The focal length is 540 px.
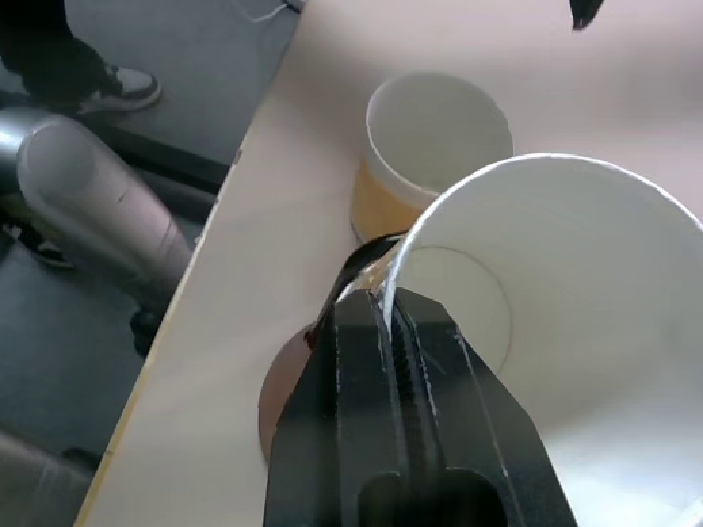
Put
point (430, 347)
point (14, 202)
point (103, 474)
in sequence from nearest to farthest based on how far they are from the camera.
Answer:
1. point (430, 347)
2. point (103, 474)
3. point (14, 202)

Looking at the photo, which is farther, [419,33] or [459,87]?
[419,33]

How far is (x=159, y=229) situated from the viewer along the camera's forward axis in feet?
1.567

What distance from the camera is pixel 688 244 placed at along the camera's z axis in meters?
0.098

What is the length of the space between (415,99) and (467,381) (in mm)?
218

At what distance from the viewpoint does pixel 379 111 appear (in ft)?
0.838

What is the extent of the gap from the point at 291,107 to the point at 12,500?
0.350m

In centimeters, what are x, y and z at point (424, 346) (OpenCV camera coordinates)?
(1.0, 1.1, 7.3)

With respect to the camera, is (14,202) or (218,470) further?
(14,202)

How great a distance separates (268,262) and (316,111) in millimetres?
111

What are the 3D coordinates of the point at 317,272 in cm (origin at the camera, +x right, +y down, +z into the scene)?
(-1.9, 0.5, 29.9)

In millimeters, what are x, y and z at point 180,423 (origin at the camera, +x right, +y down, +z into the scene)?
(-83, 78, 256)

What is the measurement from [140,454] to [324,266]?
134 millimetres

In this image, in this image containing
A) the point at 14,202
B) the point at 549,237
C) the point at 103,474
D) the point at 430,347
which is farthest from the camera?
the point at 14,202

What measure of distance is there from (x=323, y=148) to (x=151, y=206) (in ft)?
0.702

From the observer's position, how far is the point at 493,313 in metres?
0.162

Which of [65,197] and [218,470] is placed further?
[65,197]

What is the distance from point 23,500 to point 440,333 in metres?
0.442

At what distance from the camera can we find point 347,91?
1.164ft

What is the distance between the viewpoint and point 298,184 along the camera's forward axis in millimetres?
319

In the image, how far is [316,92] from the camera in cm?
35.0

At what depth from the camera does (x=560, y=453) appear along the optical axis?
12.2 centimetres

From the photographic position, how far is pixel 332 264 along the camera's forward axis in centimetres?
30.3
